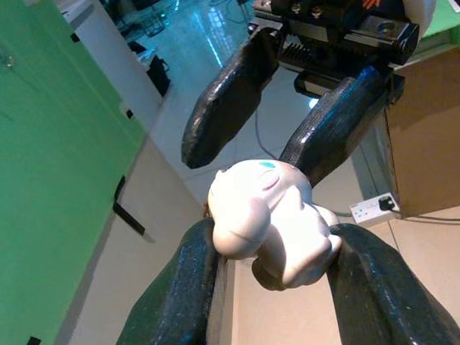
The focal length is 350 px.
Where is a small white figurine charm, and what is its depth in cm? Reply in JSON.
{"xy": [268, 223], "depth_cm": 8.3}
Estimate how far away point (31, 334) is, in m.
0.449
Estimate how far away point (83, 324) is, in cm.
53.1
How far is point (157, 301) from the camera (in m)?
0.065
